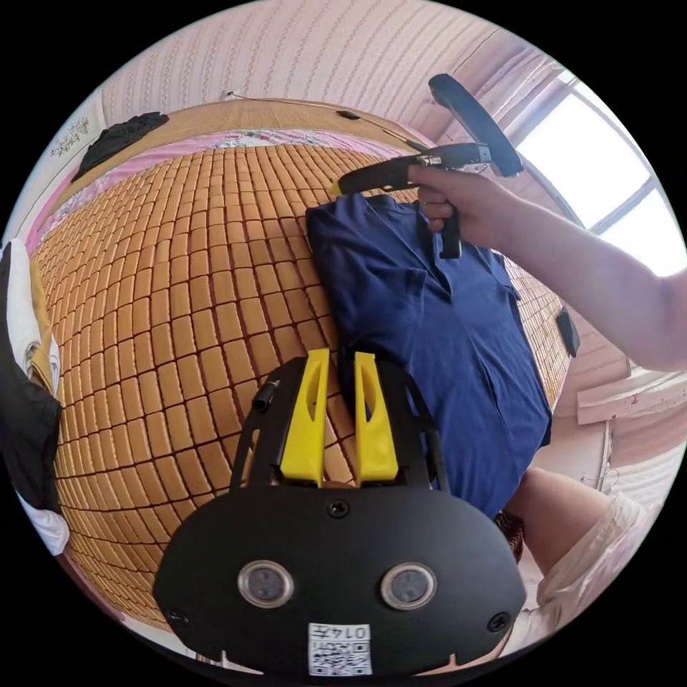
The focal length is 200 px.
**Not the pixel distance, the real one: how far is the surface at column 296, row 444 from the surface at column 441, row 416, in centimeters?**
Straight line: 18.9 cm.

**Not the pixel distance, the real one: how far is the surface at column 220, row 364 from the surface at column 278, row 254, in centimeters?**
Straight line: 13.4 cm.

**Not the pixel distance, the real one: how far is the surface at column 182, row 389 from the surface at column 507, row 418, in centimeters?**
Straight line: 41.1 cm.

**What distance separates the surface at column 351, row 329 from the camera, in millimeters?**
Maybe 197 mm.

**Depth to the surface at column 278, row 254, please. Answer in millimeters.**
The surface at column 278, row 254 sits about 203 mm away.

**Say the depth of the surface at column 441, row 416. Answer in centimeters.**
That's 20.5 cm.

